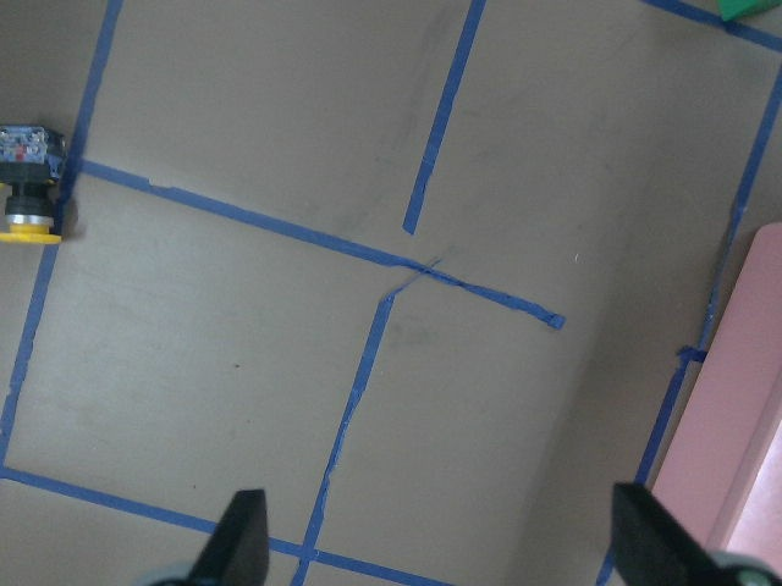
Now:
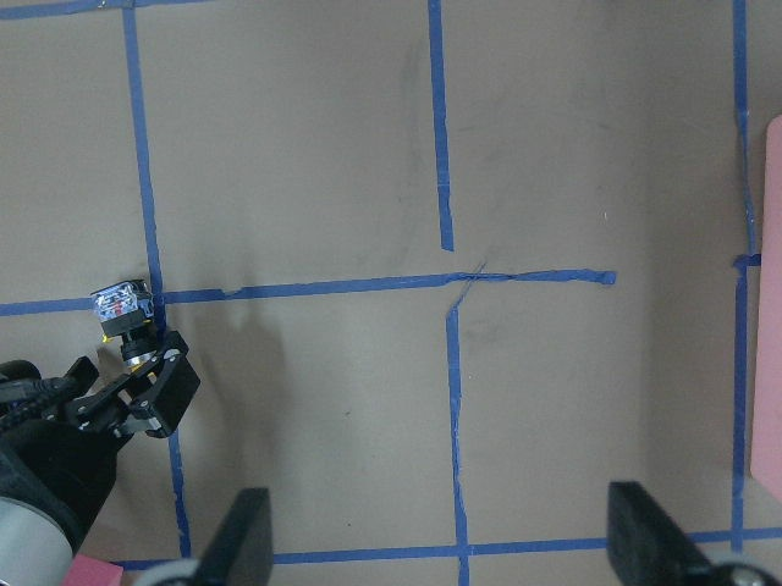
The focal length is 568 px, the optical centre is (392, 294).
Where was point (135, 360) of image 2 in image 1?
[18, 218]
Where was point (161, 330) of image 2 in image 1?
[64, 199]
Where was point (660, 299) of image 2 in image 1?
[598, 361]
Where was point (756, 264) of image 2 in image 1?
[700, 360]
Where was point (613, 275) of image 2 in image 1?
[562, 320]
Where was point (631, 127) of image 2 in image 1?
[632, 179]
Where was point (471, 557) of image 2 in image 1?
[312, 563]
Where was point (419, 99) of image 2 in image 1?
[436, 64]
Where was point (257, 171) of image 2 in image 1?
[236, 69]
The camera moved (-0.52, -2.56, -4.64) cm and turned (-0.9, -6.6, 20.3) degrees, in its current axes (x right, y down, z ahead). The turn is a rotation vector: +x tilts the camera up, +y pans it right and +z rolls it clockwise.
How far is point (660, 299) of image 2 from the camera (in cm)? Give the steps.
In image 1: (598, 361)
Lens distortion: small
Corrected for the turn = (598, 361) rotated by (0.9, 6.6, -20.3) degrees = (684, 264)
Parallax in y = 264 - 299 = -35 px
Pixels from centre = 264 - 294 = -30 px
Depth = (focal length × move down - pixels from centre × move ahead) / parallax = (568 × (-2.56) - (-30) × (-4.64)) / (-35) = (-1454.08 - 139.2) / (-35) = -1593.28 / (-35) = 45.5 cm
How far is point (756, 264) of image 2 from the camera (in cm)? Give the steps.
In image 1: (700, 360)
Lens distortion: small
Corrected for the turn = (700, 360) rotated by (0.9, 6.6, -20.3) degrees = (792, 225)
Parallax in y = 225 - 264 = -39 px
Pixels from centre = 225 - 294 = -69 px
Depth = (focal length × move down - pixels from centre × move ahead) / parallax = (568 × (-2.56) - (-69) × (-4.64)) / (-39) = (-1454.08 - 320.16) / (-39) = -1774.24 / (-39) = 45.5 cm
